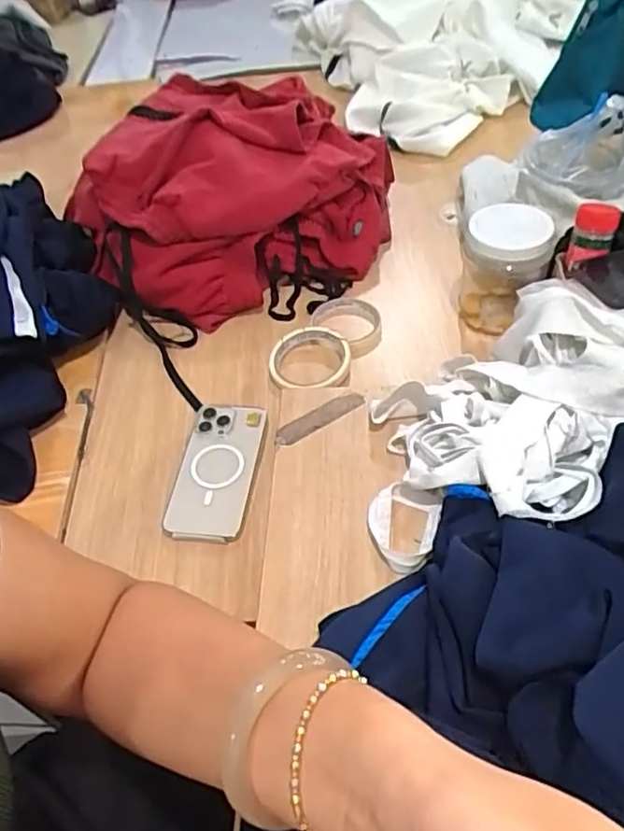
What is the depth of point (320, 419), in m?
0.638
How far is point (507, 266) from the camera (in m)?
0.707
